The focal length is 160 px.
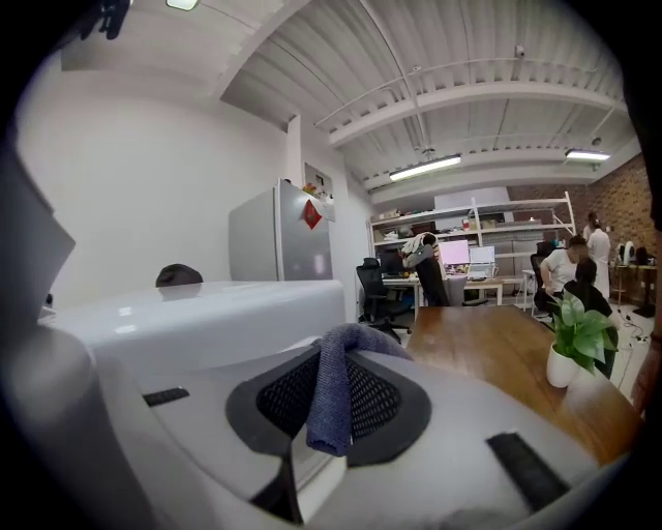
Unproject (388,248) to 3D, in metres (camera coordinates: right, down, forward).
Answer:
(1.267, -0.401, 3.393)

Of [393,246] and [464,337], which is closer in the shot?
[464,337]

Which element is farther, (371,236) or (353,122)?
(371,236)

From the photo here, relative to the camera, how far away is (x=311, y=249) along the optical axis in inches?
37.01

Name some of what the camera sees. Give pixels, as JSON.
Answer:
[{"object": "small blue-grey woven cloth", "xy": [334, 393]}]

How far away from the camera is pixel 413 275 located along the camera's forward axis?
2531mm

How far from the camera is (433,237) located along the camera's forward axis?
1173 mm

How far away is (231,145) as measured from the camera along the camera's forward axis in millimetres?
1028

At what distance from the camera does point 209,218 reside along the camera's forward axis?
37.03 inches

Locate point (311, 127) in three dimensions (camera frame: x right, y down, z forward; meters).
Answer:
(-0.259, -1.752, 1.572)

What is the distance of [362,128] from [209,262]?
221.0 centimetres

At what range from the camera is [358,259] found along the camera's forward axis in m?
2.67

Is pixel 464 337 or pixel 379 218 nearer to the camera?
pixel 464 337

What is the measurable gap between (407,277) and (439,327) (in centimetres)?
206.7

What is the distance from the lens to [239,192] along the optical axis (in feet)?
3.70

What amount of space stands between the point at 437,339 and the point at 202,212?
1.55 meters

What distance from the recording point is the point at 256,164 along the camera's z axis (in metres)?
1.25

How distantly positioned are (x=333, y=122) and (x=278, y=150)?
0.89 meters
